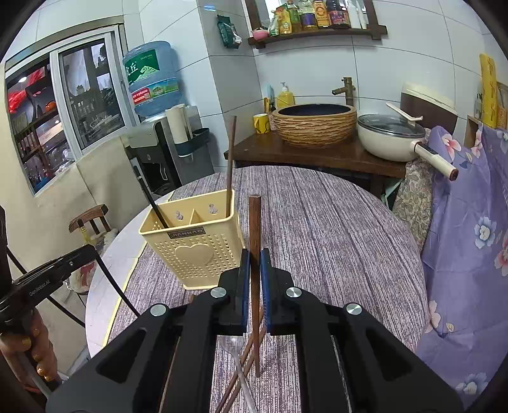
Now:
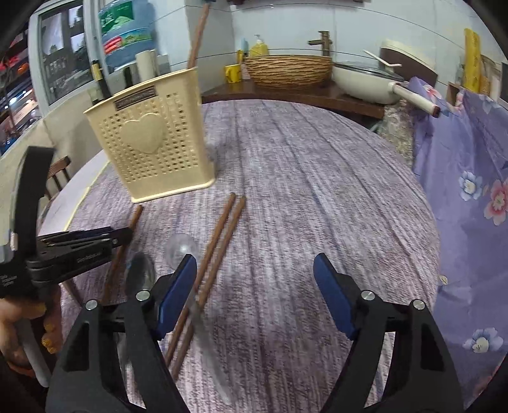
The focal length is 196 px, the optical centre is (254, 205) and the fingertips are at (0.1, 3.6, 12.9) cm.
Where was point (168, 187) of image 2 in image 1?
[215, 283]
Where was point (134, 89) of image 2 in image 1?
[185, 228]
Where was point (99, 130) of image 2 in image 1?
[155, 247]
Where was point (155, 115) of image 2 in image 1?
[205, 245]
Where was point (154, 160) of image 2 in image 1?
[205, 269]
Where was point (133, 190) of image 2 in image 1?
[185, 282]
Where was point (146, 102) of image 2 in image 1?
[196, 236]
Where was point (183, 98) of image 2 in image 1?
[227, 236]
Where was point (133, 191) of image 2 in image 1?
[185, 283]
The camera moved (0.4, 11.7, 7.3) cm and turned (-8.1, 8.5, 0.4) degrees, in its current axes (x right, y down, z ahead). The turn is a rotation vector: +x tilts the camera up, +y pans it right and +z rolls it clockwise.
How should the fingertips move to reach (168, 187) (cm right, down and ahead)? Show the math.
Match in image 1: (215, 283)
Lens distortion: too large to triangulate
Estimated depth ≈ 25.1 cm
Right of the camera ≈ -11.9 cm
Down from the camera ≈ -2.5 cm
Offset = (right, down, depth) − fingertips = (-11.9, -2.5, 25.1) − (0.1, 3.6, 12.9) = (-12.0, -6.1, 12.2) cm
Is that point where the fingertips would close? no
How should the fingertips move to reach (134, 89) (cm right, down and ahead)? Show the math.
Match in image 1: (185, 228)
Lens distortion: too large to triangulate
Estimated depth ≈ 14.9 cm
Right of the camera ≈ -12.6 cm
Down from the camera ≈ -12.0 cm
Offset = (right, down, depth) − fingertips = (-12.6, -12.0, 14.9) − (0.1, 3.6, 12.9) = (-12.7, -15.6, 2.0) cm
Is that point where the fingertips would close? no
